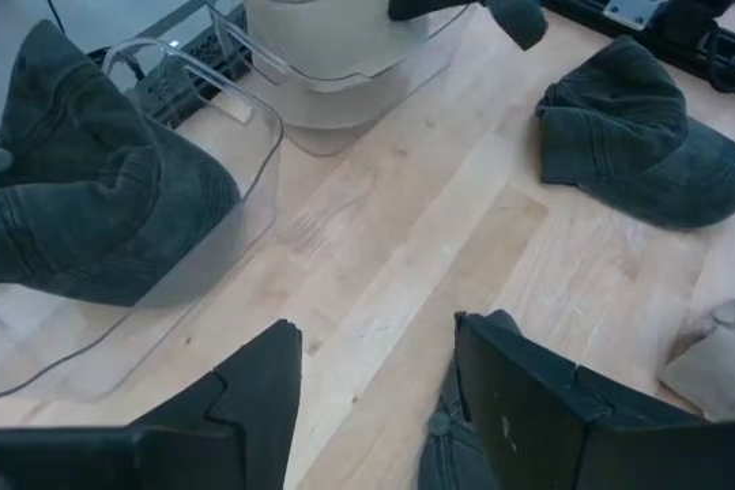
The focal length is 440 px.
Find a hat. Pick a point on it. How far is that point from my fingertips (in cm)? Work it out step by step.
Where the fingertips would meet: pixel (375, 327), depth ≈ 11.0 cm
Hat: pixel (667, 170), depth ≈ 39.9 cm
Forward = object depth - fingertip depth = 39.9 - 11.0 = 28.9 cm
Right of the fingertips ≈ 29.5 cm
Down from the fingertips ≈ -9.2 cm
Distance = sqrt(forward^2 + right^2 + down^2) = sqrt(28.9^2 + 29.5^2 + (-9.2)^2) = 42.3 cm
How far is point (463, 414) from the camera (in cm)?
31.9
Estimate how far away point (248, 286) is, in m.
0.372
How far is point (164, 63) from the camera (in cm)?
44.3
